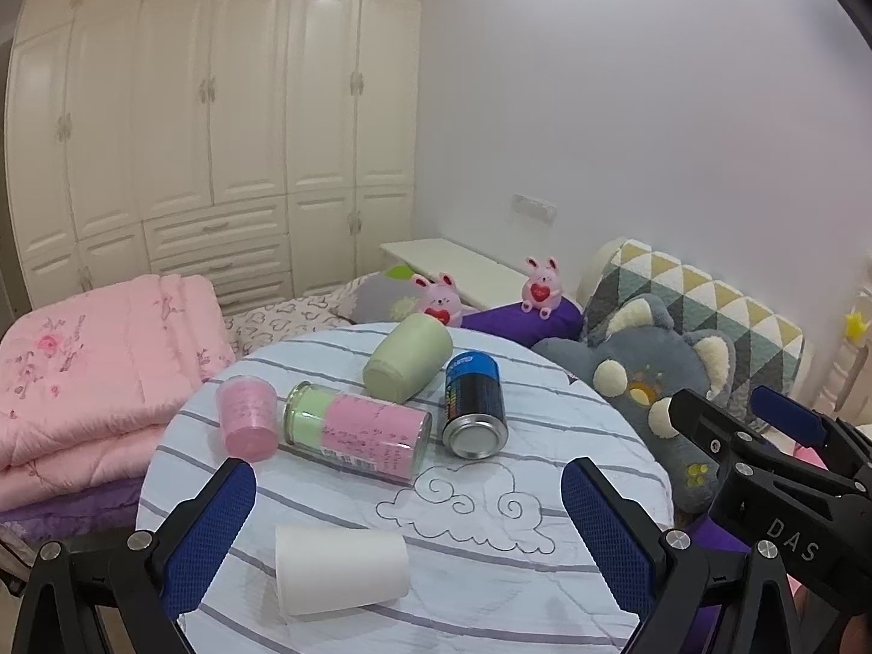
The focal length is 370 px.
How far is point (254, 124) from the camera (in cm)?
149.6
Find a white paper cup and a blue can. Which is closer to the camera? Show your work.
White paper cup: pixel (331, 568), depth: about 20.1 cm
Blue can: pixel (475, 432), depth: about 34.2 cm
Comparison: 20.1 < 34.2
Closer to the camera: white paper cup
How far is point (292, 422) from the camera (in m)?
0.335
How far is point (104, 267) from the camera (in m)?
1.407
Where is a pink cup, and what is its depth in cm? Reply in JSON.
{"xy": [245, 399], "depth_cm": 34.3}
